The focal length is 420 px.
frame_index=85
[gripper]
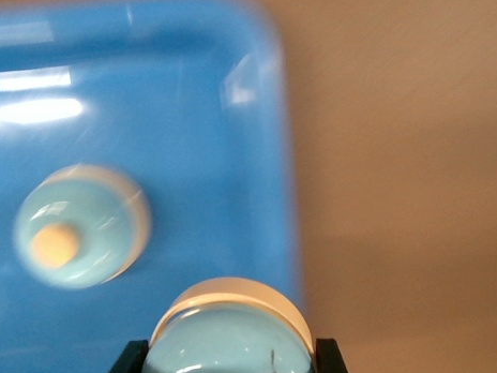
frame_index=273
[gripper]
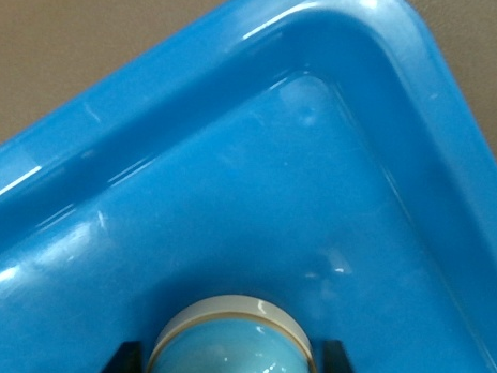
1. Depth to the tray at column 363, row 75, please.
Around 13.1 centimeters.
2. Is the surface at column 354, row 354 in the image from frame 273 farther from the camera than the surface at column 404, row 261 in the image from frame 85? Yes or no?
No.
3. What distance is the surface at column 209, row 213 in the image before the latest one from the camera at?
Around 23.3 centimeters.
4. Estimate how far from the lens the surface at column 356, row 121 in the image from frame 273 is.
Around 14.7 centimeters.
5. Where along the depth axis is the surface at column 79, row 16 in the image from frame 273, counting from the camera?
Around 14.9 centimeters.
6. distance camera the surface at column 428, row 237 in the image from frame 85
Around 23.4 centimeters.
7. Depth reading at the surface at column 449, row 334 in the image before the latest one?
Around 24.2 centimeters.
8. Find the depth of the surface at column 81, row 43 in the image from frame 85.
Around 20.5 centimeters.
